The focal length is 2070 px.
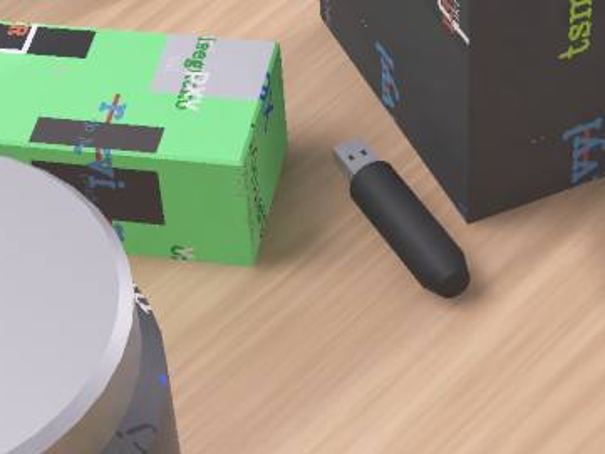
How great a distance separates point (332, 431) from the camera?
46.5cm

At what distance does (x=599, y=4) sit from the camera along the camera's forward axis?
47.6cm

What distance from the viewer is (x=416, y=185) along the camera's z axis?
0.520 meters

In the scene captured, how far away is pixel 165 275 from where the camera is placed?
1.648 feet

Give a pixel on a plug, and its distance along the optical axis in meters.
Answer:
(403, 220), 0.494 meters

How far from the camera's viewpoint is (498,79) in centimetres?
47.9
